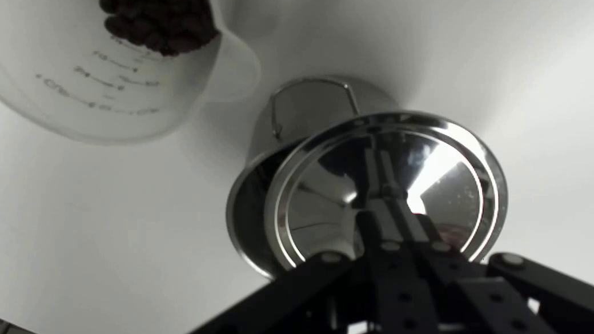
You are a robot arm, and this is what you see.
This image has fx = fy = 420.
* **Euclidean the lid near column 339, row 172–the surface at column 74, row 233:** 216 millimetres.
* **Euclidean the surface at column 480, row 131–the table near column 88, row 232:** 267 millimetres.
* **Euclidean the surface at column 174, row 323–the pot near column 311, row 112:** 239 millimetres.
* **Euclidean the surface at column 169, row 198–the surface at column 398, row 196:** 167 millimetres.
